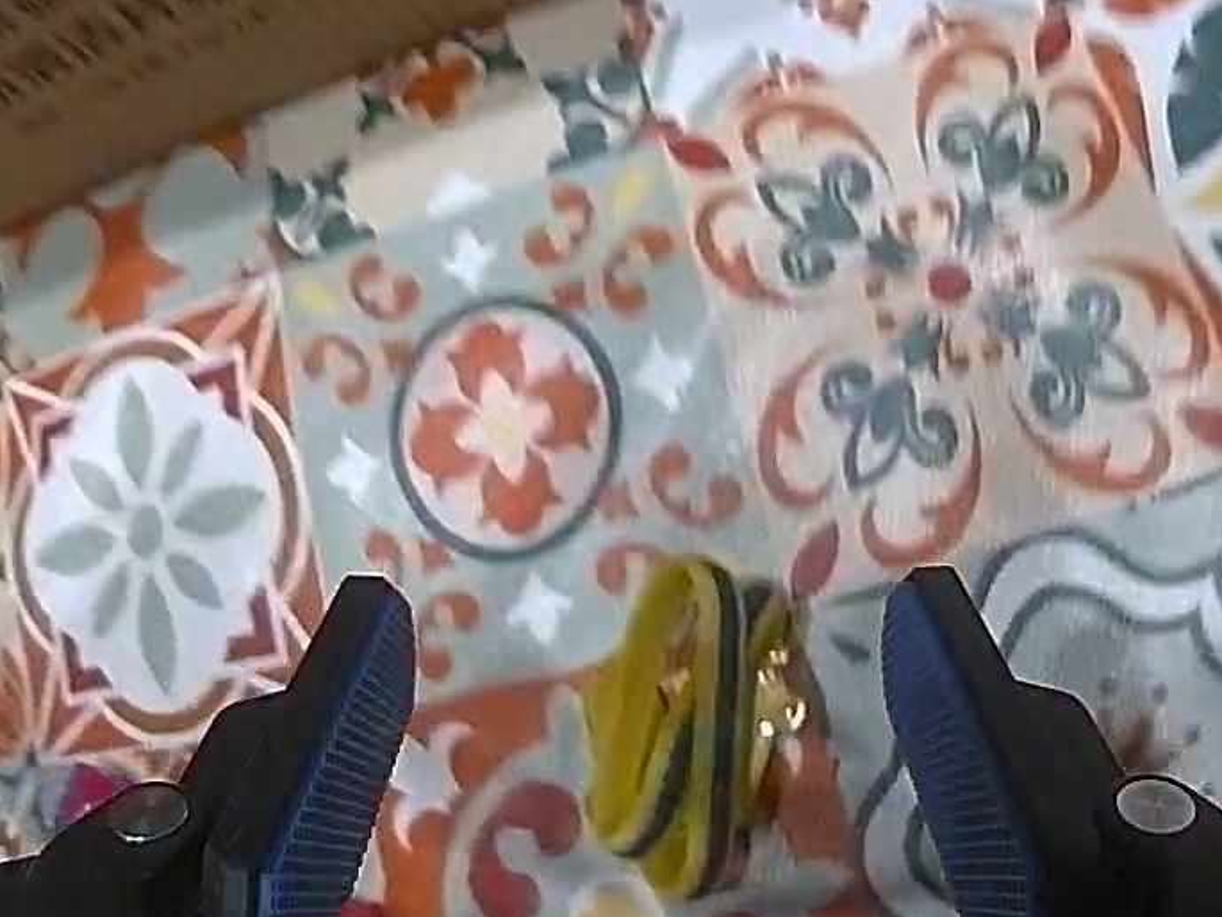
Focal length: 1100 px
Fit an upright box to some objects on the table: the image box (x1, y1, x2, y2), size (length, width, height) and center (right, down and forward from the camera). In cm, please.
- yellow striped hair tie: [585, 557, 805, 899]; [5.4, 3.3, 2.8]; [1.4, 4.6, 18.6] cm

